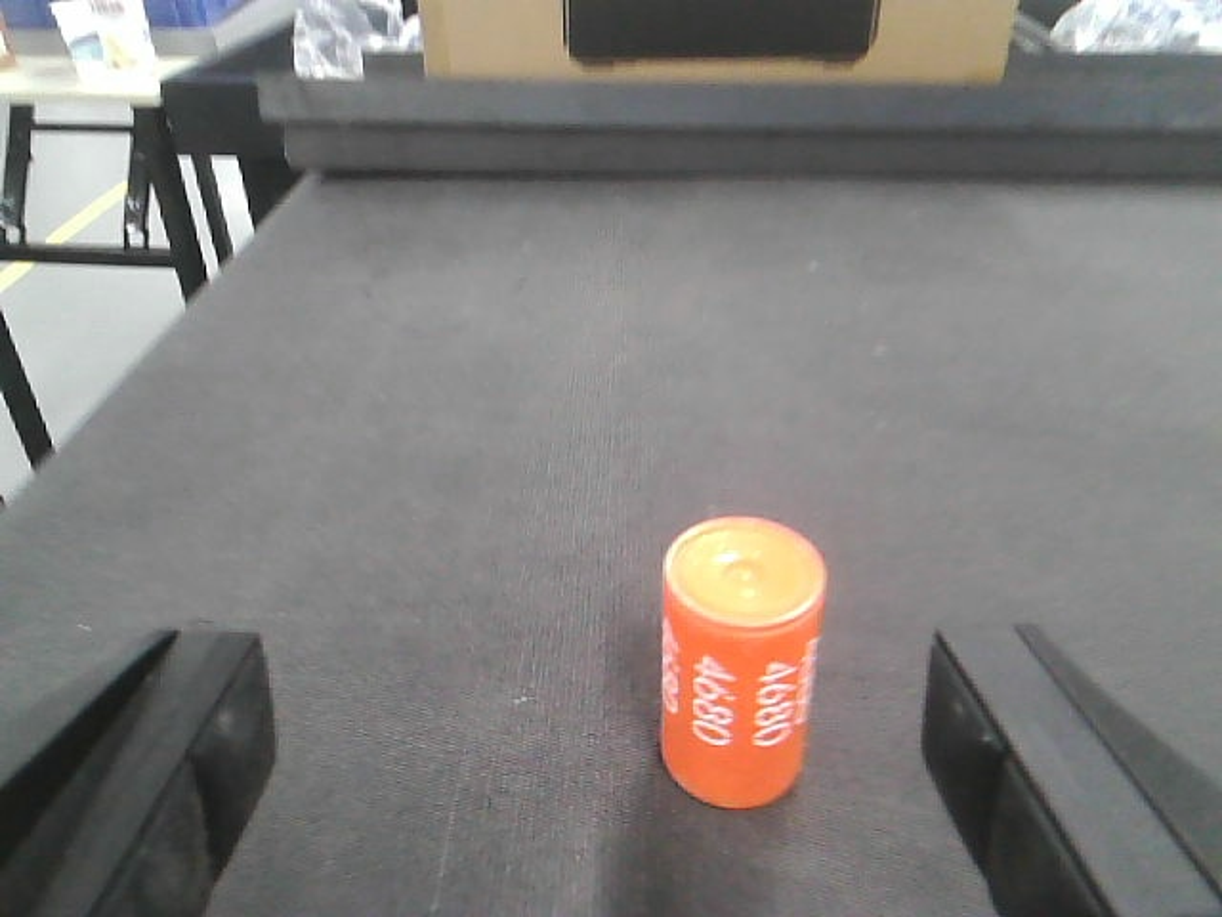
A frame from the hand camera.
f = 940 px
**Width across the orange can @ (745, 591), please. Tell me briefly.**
Best guess: 4.5 cm.

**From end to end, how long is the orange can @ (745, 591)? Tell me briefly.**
8.9 cm or so.

